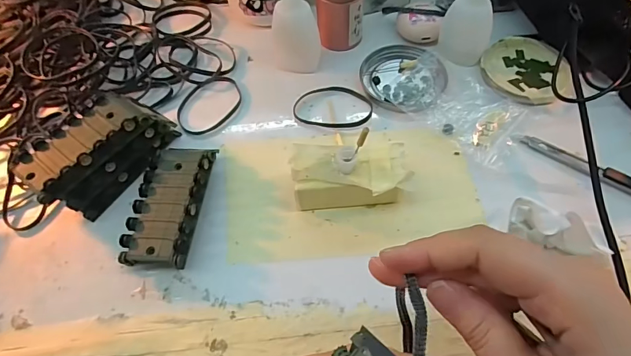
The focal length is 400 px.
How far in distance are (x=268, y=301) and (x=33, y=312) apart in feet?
0.520

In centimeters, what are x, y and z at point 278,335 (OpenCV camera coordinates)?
(-2.3, 10.2, 26.4)

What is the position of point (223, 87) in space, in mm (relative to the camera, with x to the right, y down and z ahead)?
(-87, -86, 388)

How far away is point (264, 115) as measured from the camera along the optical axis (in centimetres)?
36.5

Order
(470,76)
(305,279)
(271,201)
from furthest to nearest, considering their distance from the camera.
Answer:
1. (470,76)
2. (271,201)
3. (305,279)

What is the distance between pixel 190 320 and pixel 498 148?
10.47 inches

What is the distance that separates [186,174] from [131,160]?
53mm

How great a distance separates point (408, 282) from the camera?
0.585 ft

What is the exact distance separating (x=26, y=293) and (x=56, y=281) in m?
0.020

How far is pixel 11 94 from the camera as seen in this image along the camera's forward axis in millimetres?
363

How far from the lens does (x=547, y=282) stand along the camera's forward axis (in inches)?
5.75

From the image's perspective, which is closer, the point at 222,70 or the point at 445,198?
the point at 445,198

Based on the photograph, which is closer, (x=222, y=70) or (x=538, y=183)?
(x=538, y=183)

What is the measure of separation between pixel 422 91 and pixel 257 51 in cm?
17.0

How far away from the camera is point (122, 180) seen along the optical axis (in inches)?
12.69

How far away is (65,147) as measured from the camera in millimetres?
298

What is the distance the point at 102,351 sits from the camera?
262mm

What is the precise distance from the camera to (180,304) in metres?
0.279

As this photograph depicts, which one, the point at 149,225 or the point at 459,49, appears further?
the point at 459,49

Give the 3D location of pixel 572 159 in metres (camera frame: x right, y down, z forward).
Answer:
(0.212, -0.015, 0.317)

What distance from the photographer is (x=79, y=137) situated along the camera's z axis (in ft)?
0.995

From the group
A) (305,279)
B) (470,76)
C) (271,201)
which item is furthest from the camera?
(470,76)

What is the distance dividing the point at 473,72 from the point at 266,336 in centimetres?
29.0
